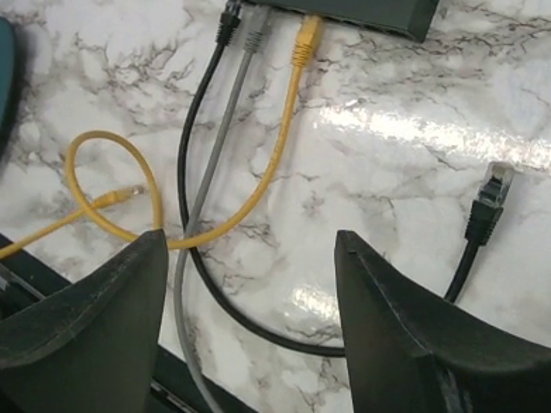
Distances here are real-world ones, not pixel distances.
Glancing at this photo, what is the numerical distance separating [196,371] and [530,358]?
0.36 metres

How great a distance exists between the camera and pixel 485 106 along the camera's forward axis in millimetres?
300

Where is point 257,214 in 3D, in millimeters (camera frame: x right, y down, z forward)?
(-13, 5, 384)

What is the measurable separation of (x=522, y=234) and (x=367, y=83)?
0.13m

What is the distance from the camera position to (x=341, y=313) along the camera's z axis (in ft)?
0.46

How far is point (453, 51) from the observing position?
0.31 metres

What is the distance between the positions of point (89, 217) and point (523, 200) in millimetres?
360

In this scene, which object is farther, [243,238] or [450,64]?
[243,238]

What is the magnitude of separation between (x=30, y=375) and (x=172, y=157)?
1.244 ft

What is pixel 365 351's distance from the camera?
0.10 meters

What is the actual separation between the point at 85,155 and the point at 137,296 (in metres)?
0.42

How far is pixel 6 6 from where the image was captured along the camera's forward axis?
615 millimetres

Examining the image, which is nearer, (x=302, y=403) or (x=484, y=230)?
(x=484, y=230)

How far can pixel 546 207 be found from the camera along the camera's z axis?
0.915 feet

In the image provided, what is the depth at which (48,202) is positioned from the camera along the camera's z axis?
532 millimetres

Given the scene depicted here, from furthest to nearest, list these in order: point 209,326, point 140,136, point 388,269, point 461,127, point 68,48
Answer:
point 68,48 → point 140,136 → point 209,326 → point 461,127 → point 388,269

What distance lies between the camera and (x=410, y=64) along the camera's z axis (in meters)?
0.33

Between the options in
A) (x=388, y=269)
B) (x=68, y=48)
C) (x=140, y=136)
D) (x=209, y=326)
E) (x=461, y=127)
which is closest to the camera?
(x=388, y=269)

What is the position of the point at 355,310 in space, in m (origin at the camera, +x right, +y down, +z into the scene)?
(0.016, 0.021, 0.114)

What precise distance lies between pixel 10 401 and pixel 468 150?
0.924 ft

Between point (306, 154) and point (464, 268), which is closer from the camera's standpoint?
point (464, 268)

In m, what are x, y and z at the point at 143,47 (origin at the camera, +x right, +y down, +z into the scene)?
(-0.115, -0.138, 0.470)

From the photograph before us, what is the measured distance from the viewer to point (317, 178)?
358 mm
